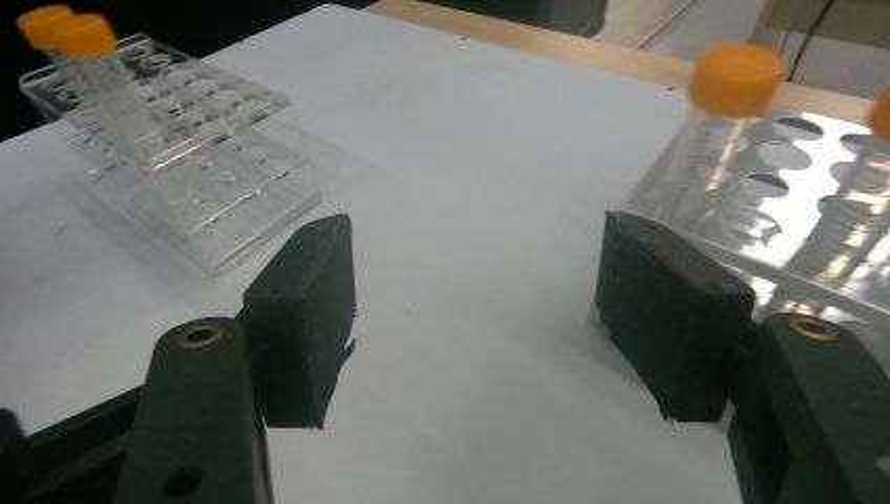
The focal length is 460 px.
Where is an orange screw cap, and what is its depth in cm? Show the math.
Location: (85, 36)
Endpoints: (57, 45), (110, 27)
Apparent span = sqrt((110 - 57)**2 + (45 - 27)**2) = 56 px
Actual span ~ 2.2 cm
Depth = focal length * actual span / apparent span = 460 * 2.2 / 56 = 18.1 cm
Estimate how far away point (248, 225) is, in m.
0.273
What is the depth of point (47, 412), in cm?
20.1
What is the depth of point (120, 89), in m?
0.205
